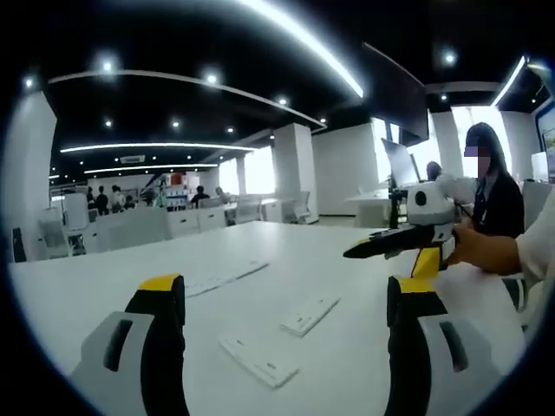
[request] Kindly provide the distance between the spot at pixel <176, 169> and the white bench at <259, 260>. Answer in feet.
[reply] ~19.8 feet
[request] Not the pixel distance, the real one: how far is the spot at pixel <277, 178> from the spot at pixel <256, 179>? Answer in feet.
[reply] ~3.9 feet
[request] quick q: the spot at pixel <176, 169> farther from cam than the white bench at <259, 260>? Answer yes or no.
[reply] Yes
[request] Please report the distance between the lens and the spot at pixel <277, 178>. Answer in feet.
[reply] ~16.2 feet
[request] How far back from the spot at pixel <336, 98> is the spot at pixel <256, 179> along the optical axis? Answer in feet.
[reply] ~7.9 feet
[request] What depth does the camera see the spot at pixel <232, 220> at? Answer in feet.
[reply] ~9.3 feet
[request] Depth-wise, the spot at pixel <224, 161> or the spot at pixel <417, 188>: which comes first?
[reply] The spot at pixel <417, 188>
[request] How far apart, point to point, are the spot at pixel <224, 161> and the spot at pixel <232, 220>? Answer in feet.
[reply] ~11.8 feet
